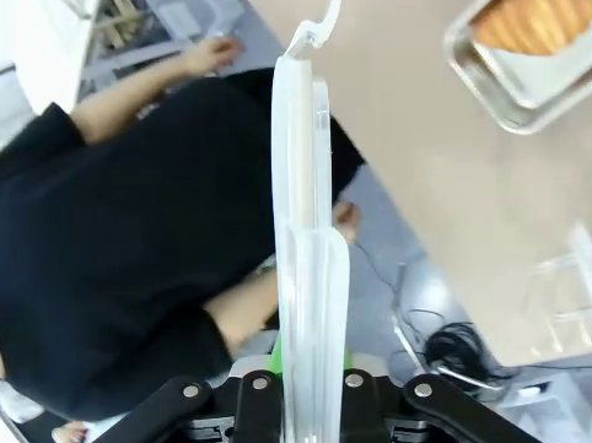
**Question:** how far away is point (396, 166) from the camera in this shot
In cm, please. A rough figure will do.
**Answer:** 59 centimeters.

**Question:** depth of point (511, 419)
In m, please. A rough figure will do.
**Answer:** 1.75 meters.

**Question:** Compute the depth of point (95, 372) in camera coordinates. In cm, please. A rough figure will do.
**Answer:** 51 centimeters.

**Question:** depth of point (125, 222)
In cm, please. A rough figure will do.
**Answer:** 55 centimeters.

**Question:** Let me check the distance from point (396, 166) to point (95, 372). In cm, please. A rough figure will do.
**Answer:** 48 centimeters.

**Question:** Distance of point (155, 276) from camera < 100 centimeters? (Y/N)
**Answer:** Y.

